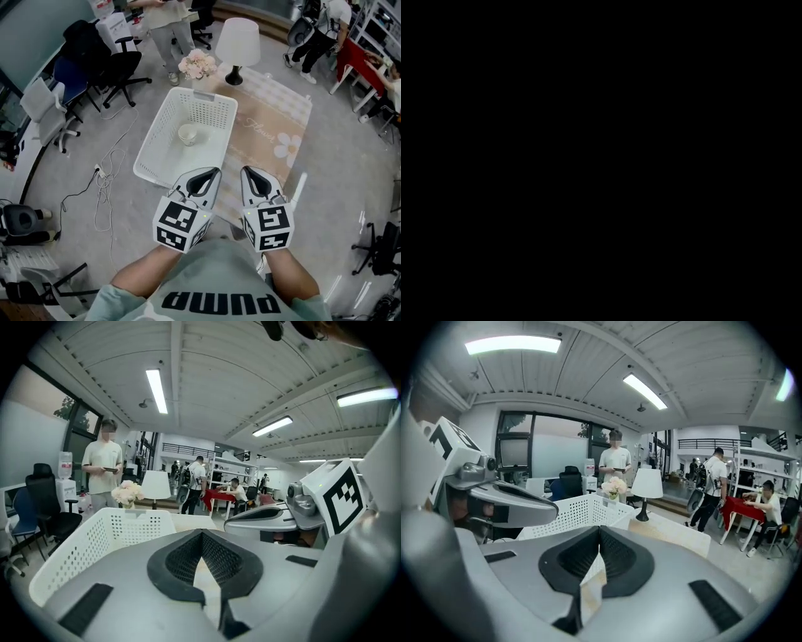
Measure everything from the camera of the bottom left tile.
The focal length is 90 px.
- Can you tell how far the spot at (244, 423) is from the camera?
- 91.7 in
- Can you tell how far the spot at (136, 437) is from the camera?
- 136.0 in
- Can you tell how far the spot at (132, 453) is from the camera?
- 113.5 in
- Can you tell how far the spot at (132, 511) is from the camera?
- 11.7 in
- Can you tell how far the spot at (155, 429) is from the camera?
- 120.9 in
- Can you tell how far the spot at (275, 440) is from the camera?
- 109.8 in
